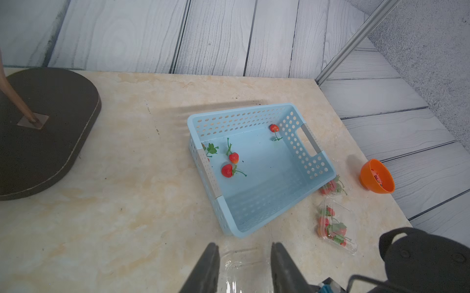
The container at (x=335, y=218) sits 43.2cm from the gripper's fingertips.
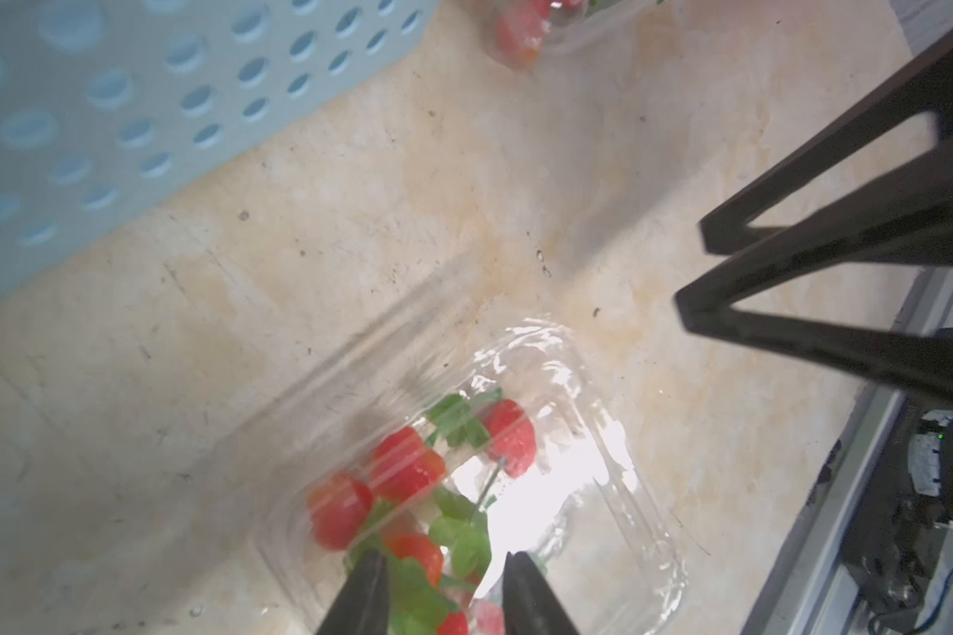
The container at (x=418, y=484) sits 2.4cm from the gripper's fingertips.
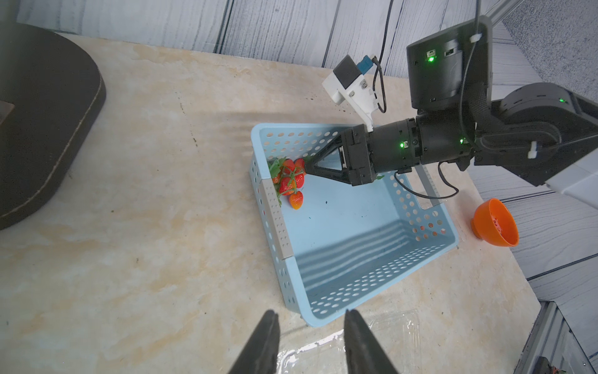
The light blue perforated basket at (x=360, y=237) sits 26.7cm from the gripper's fingertips.
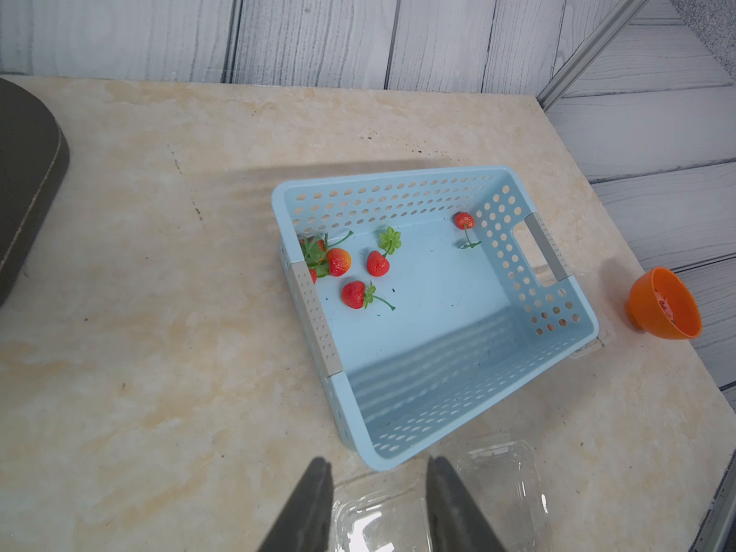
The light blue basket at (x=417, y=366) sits 22.6cm from the gripper's fingertips.
